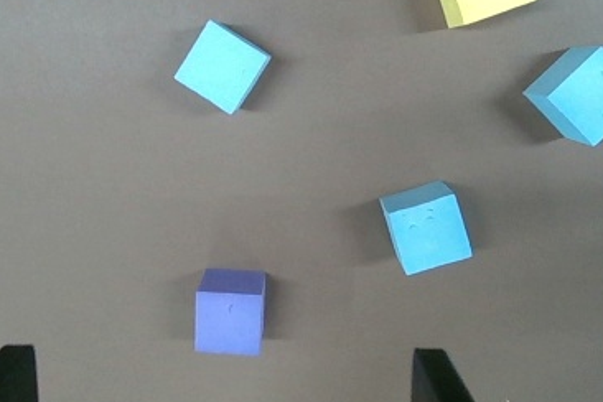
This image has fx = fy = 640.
If this photo were printed on thin paper and viewed through the back against a light, would the light blue block seen at column 425, row 219 appear to the right or left of the purple cube seen at column 231, row 294?
A: right B: left
=> B
A list of the two items meant to run from left to right was accidentally written right to left. Which item heads that mistaken list, the purple cube seen at column 231, row 294 or the light blue block seen at column 425, row 219?
A: the light blue block B: the purple cube
=> A
